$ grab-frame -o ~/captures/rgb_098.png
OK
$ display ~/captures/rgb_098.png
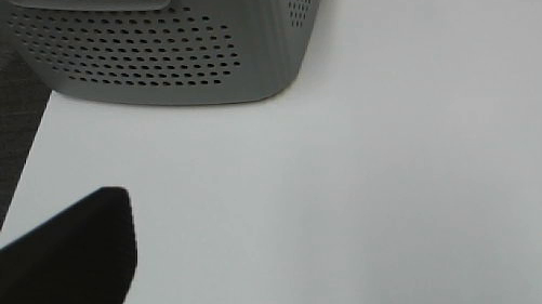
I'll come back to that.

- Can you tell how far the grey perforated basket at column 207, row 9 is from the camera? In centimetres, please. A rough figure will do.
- 37 cm
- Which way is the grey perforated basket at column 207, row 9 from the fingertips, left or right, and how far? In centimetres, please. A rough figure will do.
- left: 9 cm
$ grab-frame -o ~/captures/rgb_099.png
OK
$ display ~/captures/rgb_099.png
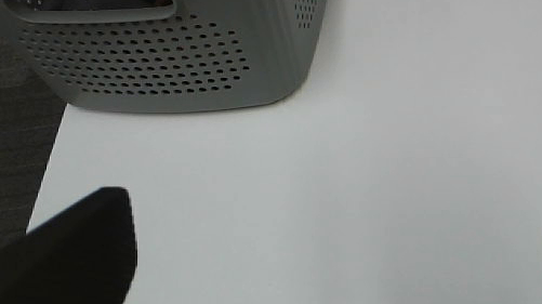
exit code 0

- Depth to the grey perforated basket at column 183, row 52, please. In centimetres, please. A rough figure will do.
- 40 cm
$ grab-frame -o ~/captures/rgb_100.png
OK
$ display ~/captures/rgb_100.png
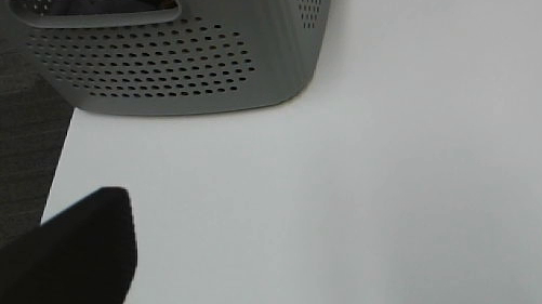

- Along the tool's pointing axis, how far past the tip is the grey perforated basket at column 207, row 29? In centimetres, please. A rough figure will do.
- 27 cm
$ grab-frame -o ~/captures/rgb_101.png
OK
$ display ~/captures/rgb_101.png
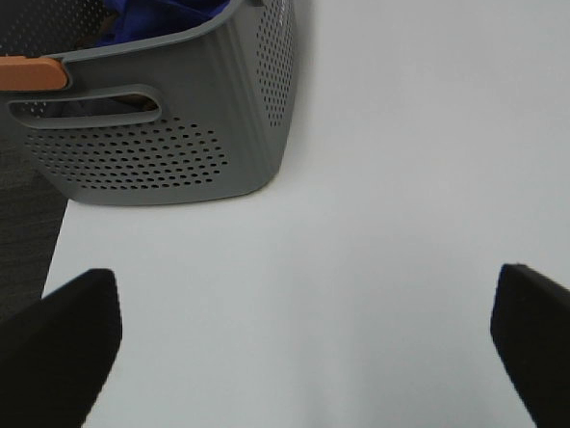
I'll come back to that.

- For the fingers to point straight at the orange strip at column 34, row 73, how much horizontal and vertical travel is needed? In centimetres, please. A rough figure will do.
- left: 18 cm and up: 2 cm
